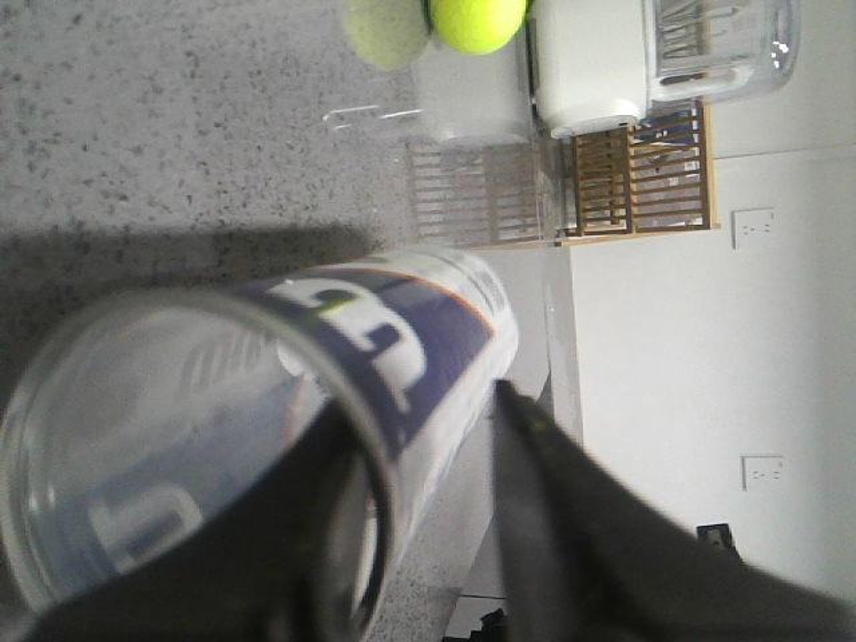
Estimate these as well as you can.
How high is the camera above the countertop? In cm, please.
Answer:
12.3
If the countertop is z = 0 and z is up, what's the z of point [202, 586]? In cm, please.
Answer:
8.0
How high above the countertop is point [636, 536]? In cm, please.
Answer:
12.0
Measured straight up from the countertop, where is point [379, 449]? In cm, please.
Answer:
8.1
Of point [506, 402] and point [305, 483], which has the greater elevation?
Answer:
point [506, 402]
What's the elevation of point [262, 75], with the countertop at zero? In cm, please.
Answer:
0.0
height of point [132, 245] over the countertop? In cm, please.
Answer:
0.0
